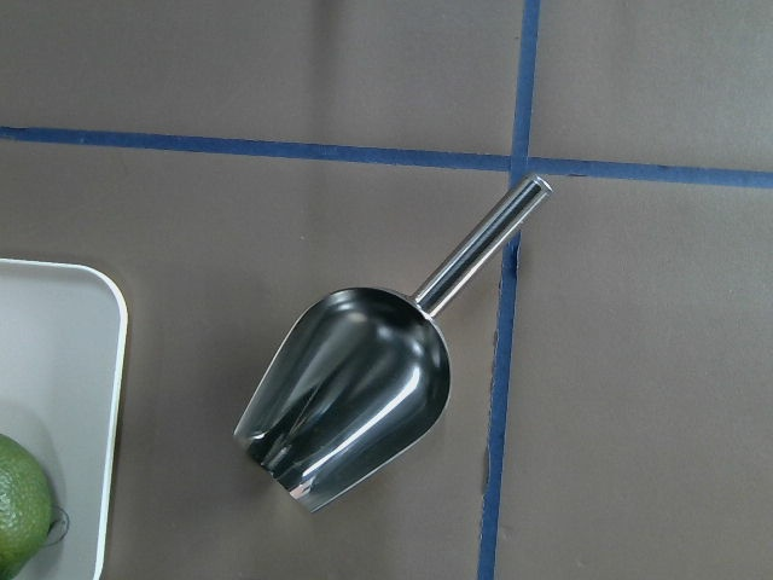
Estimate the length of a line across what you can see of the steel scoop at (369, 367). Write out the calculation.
True size ≈ 23.6 cm
Opposite edges: (267, 470), (550, 187)
Apparent size = √((550 - 267)² + (470 - 187)²) = 400 px
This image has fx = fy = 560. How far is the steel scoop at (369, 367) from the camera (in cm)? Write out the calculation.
Distance from the camera = focal length × true size / apparent size = 560 × 23.6 / 400 = 33.0 cm
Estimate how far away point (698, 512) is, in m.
0.34
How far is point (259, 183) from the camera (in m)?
0.37
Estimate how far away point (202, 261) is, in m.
0.37
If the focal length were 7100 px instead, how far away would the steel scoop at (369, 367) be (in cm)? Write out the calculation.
Distance from the camera = focal length × true size / apparent size = 7100 × 23.6 / 400 = 418.9 cm
